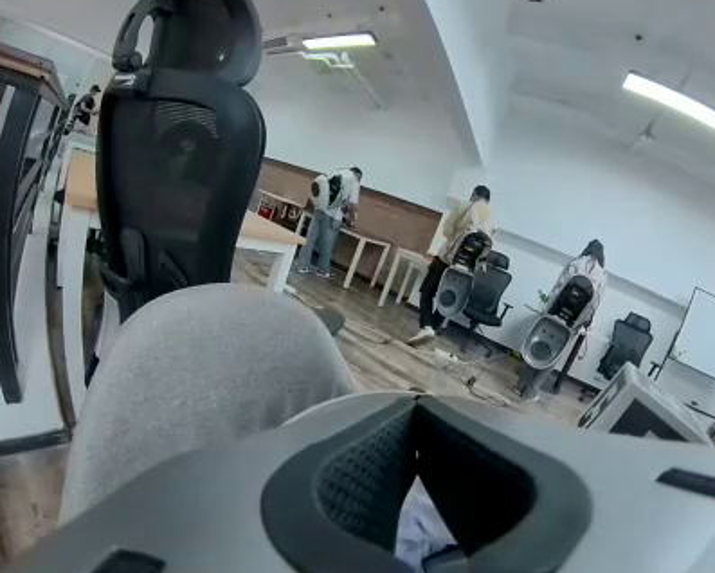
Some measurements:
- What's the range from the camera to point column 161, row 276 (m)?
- Approximately 0.433 meters.
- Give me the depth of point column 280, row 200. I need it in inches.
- Approximately 174.4 inches.
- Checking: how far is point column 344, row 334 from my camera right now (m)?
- Approximately 2.076 meters.
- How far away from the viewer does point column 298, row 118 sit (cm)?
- Approximately 436.2 centimeters.
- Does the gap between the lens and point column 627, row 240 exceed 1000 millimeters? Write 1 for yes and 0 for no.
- 1
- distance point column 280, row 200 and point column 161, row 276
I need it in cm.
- Approximately 434.5 centimeters.
